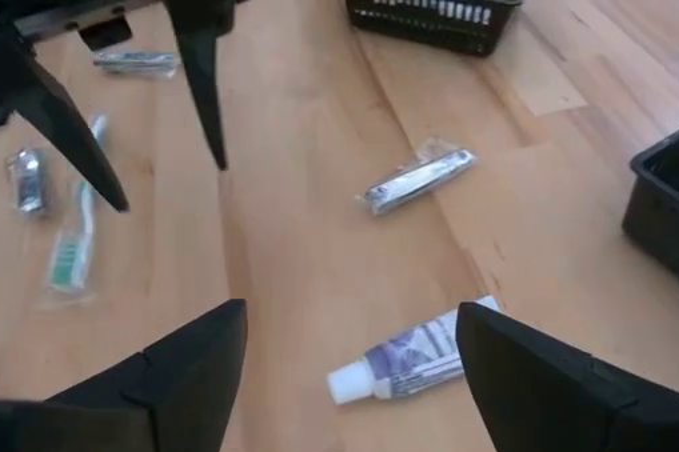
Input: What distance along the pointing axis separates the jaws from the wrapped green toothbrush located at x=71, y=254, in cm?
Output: 15.5 cm.
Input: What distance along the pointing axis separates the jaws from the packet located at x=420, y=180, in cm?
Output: 17.3 cm.
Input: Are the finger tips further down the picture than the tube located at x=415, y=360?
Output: No.
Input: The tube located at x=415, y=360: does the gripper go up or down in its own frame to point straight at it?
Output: Down.
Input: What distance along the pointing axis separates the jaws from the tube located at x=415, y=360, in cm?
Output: 7.5 cm.
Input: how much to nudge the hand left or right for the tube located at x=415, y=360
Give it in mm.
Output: 35 mm right.
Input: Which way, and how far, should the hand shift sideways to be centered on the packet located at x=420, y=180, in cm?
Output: 5.3 cm right.
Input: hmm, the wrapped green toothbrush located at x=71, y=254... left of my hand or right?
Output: Left.
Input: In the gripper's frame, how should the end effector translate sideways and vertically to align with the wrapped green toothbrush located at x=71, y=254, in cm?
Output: 16.6 cm left and 4.6 cm down.
